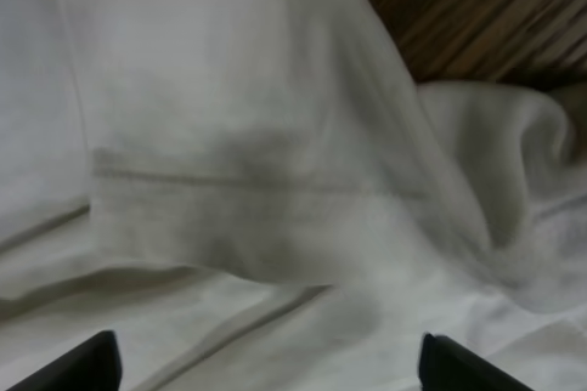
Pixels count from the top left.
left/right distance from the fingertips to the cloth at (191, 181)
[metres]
left: 0.025
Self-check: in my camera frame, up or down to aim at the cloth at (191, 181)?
up
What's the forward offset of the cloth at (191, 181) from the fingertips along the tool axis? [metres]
0.036
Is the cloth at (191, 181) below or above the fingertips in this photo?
above
